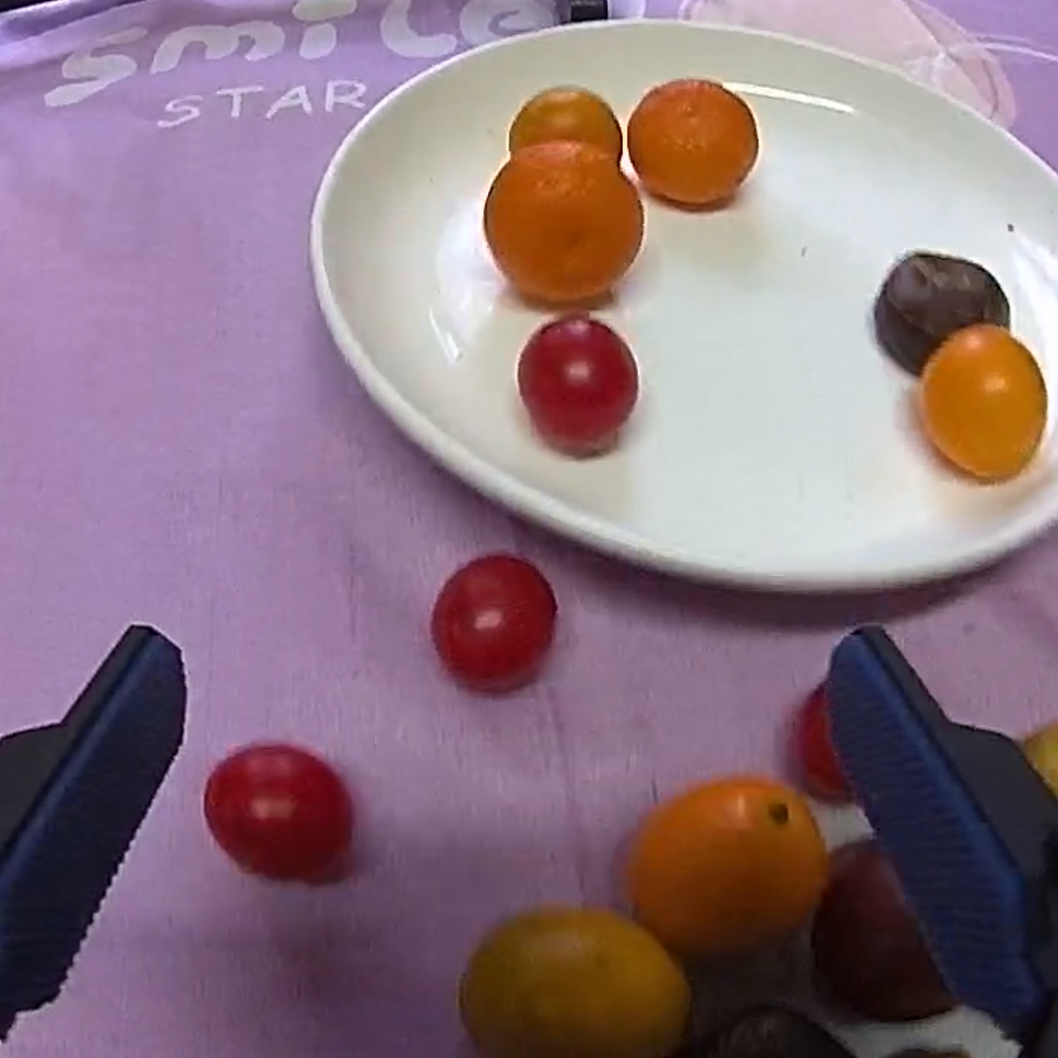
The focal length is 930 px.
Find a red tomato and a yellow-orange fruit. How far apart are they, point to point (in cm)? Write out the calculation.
Red tomato: at (579, 381), depth ≈ 22.3 cm
Yellow-orange fruit: at (983, 401), depth ≈ 21.6 cm
Difference in the image plane ≈ 10.5 cm
Depth difference = 22.3 − 21.6 = 0.7 cm
Straight-line distance = √(difference in the image plane² + depth difference²) = √(10.5² + 0.7²) = 10.5 cm
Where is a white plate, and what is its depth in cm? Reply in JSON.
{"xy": [821, 522], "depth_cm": 22.3}
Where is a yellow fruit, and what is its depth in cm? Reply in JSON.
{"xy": [575, 993], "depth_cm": 13.2}
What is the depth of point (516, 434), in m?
0.240
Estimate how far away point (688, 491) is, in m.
0.230
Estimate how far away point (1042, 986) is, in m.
0.054
